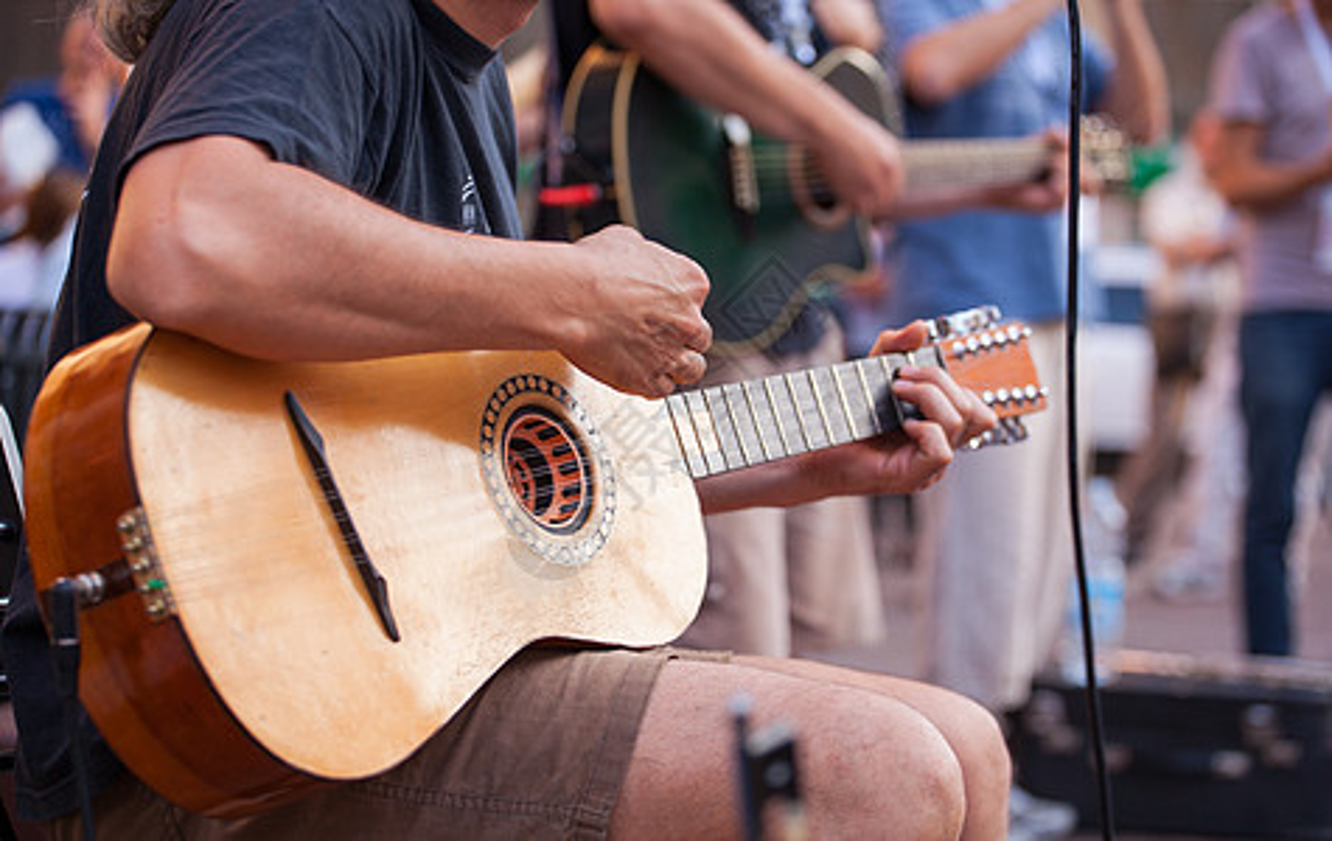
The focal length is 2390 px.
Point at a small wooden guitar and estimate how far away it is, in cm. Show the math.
Pixel: (388, 536)
Edges: (43, 587), (1036, 393)
Apparent size = √((1036 − 43)² + (587 − 393)²) = 1012 px
Actual size ≈ 73.2 cm
Depth = focal length × actual size ÷ apparent size = 2390 × 73.2 ÷ 1012 = 172.9 cm
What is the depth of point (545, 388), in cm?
194.2
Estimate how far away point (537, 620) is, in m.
1.848
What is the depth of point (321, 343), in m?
1.716
